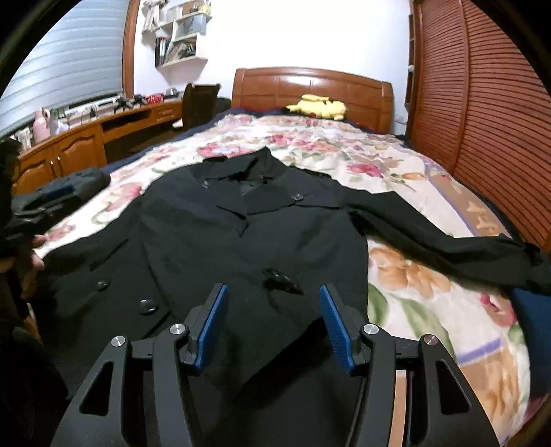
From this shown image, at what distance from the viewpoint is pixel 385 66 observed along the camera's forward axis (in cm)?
127.9

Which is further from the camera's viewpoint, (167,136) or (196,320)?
(167,136)

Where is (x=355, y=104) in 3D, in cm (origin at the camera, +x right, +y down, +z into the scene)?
(66.1, -109.1, 147.7)

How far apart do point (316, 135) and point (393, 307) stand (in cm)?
109.0

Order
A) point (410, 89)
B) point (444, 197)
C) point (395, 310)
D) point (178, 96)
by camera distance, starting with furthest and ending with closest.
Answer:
point (178, 96) > point (410, 89) > point (444, 197) > point (395, 310)

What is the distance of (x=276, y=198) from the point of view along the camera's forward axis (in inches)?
16.93

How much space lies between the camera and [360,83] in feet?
4.60

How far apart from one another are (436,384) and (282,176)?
0.52 m

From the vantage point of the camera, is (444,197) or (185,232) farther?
(444,197)

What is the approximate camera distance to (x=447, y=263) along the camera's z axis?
0.24 m

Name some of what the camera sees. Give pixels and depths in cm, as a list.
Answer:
- floral-quilted bed [430,292]: 20.6 cm

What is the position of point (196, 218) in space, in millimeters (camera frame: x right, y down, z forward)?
(-116, -30, 317)

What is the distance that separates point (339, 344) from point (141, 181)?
2.124 ft

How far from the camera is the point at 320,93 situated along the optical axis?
1.51 m

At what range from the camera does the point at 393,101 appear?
1.43 metres

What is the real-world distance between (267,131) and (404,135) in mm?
1007

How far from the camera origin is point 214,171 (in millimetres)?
544

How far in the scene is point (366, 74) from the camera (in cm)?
137.6
